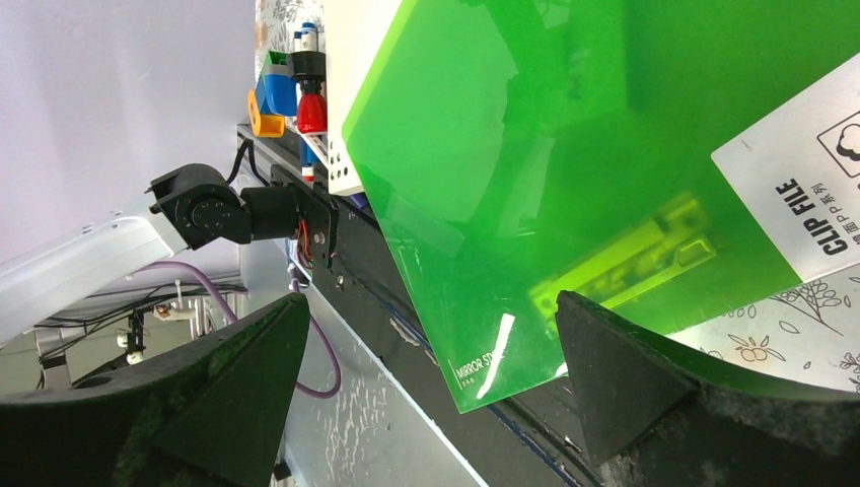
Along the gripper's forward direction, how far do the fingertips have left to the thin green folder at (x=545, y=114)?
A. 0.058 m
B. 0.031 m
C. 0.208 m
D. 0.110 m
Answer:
D.
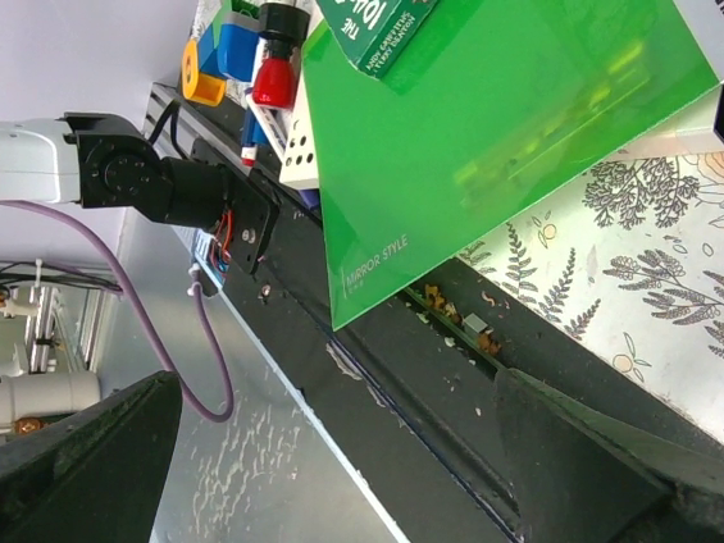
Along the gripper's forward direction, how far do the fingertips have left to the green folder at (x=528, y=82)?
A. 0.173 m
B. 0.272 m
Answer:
A.
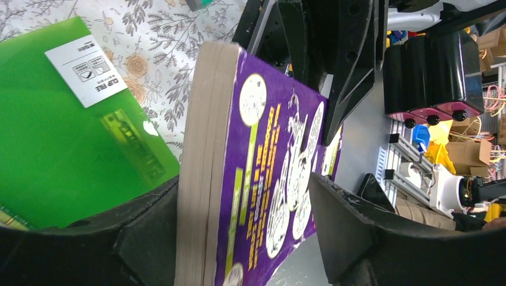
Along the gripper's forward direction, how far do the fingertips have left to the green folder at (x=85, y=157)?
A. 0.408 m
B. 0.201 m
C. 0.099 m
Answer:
C.
